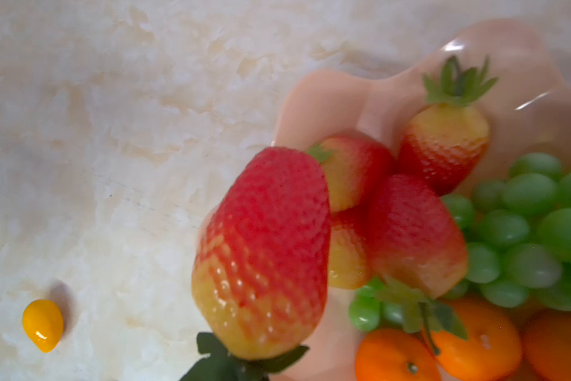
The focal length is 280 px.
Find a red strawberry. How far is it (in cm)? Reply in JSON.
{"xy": [260, 268], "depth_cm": 6.9}
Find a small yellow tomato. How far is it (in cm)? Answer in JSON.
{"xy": [43, 320], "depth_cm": 21.8}
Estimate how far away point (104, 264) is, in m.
0.238
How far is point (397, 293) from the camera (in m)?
0.132
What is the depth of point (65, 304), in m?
0.239
